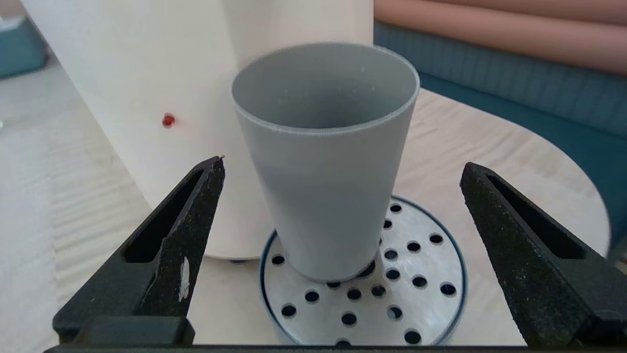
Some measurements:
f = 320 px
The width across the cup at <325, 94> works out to 6.6 centimetres.
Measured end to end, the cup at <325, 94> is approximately 11.1 centimetres.
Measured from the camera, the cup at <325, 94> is 16.8 centimetres away.
